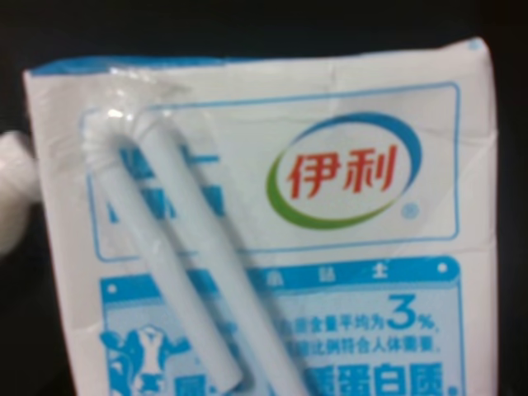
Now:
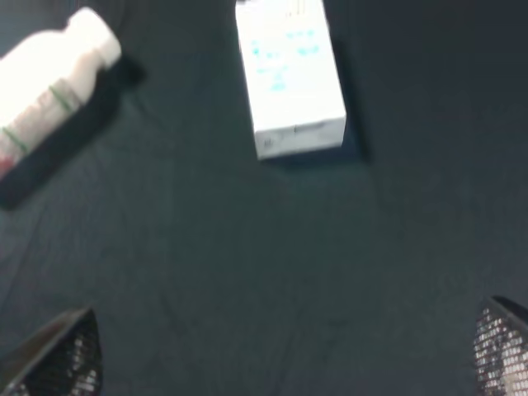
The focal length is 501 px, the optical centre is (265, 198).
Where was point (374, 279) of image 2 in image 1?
out of view
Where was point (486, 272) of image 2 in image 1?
out of view
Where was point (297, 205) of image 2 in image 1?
out of view
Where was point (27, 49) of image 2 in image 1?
out of view
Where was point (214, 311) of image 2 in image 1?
out of view
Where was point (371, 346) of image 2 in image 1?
out of view
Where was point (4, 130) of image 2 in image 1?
out of view
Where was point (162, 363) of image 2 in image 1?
out of view
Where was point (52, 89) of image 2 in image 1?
out of view
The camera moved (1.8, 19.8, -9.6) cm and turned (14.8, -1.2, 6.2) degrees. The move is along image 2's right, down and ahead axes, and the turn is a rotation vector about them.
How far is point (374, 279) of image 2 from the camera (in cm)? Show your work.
Same point in image 1: out of view, so can't triangulate
Depth ≈ 35.0 cm
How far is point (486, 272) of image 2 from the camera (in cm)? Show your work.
Same point in image 1: out of view, so can't triangulate
Depth ≈ 35.1 cm
